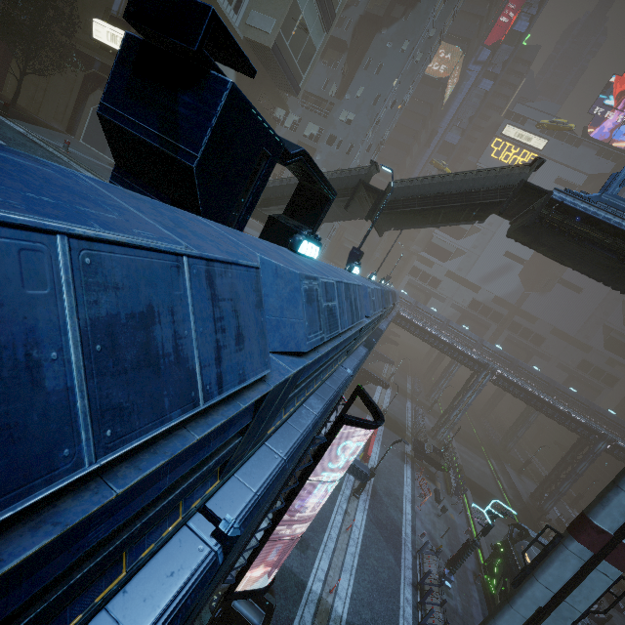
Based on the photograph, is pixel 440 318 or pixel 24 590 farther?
pixel 440 318

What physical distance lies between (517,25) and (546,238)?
262ft

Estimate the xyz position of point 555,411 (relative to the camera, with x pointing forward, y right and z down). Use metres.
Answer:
(36.25, 28.15, 11.50)

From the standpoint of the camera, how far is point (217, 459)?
7.99 ft

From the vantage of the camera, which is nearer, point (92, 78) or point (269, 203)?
point (269, 203)

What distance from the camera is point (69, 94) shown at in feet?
75.7

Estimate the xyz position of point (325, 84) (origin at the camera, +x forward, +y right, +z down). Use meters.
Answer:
(39.28, 1.66, -28.66)

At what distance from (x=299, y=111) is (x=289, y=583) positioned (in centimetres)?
4477

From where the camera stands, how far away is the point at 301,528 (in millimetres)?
17984

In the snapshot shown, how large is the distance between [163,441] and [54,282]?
0.91 metres

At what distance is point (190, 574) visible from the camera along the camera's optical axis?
7.68 feet

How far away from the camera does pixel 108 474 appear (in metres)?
1.30

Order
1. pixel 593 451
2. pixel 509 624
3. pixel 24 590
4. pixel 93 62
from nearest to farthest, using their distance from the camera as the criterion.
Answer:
pixel 24 590 → pixel 509 624 → pixel 93 62 → pixel 593 451

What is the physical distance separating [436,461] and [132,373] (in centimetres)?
3508

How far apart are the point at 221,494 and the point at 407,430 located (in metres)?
40.1

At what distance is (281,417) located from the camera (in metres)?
4.29

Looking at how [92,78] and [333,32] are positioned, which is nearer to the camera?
[92,78]

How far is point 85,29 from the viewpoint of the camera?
878 inches

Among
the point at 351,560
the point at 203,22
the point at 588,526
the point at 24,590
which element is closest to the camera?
the point at 24,590

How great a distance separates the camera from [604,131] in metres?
64.9

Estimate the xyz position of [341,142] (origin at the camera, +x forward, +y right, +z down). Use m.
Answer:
(37.62, 3.47, -20.52)

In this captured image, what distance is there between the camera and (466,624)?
706 inches

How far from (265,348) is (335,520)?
850 inches
